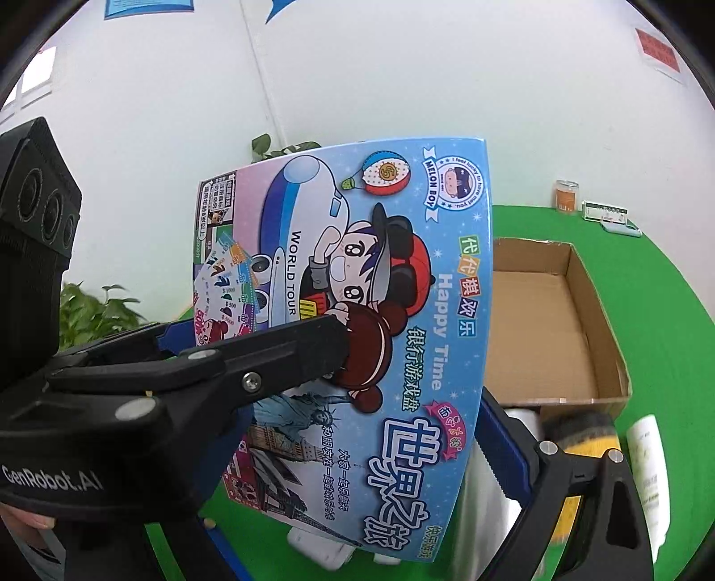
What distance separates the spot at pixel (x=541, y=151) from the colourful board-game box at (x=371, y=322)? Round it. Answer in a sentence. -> It's about 102 centimeters.
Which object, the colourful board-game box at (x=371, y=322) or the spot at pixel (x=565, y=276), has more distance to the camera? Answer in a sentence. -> The spot at pixel (x=565, y=276) is deeper.
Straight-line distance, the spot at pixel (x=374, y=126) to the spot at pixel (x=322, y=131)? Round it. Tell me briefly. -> Approximately 22 centimeters.
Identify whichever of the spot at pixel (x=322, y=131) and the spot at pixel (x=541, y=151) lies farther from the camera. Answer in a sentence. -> I think the spot at pixel (x=322, y=131).
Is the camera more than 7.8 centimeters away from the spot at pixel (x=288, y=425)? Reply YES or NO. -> YES
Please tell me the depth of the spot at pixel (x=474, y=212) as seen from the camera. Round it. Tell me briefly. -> Close to 8 centimeters.
